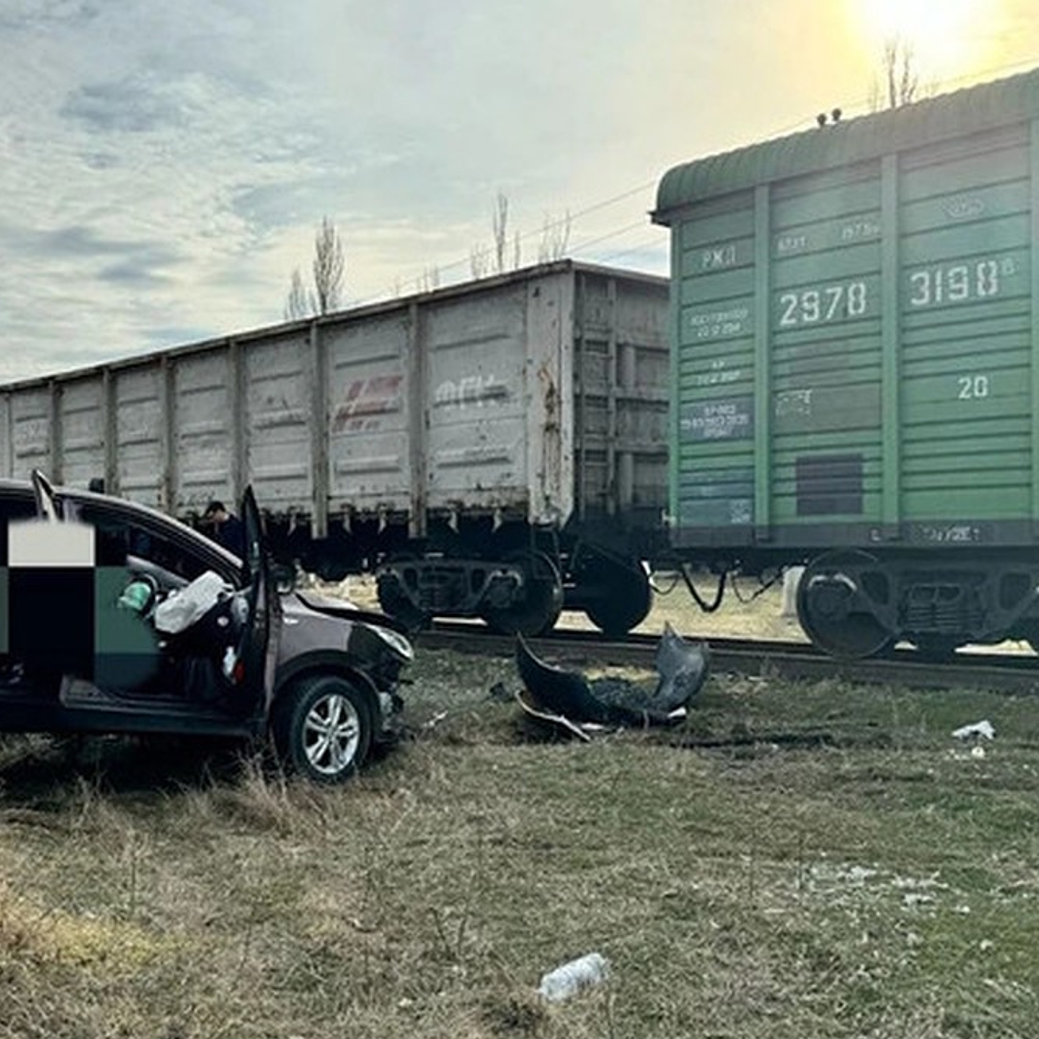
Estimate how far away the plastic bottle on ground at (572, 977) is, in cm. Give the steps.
Endpoints: (538, 996), (608, 961)
Actual size ~ 20.6 cm
Size in pixels = sqrt((608 - 538)**2 + (996 - 961)**2) = 78 px
Focal length ~ 1360 px
Depth = focal length * actual size / size in pixels = 1360 * 20.6 / 78 = 359.2 cm
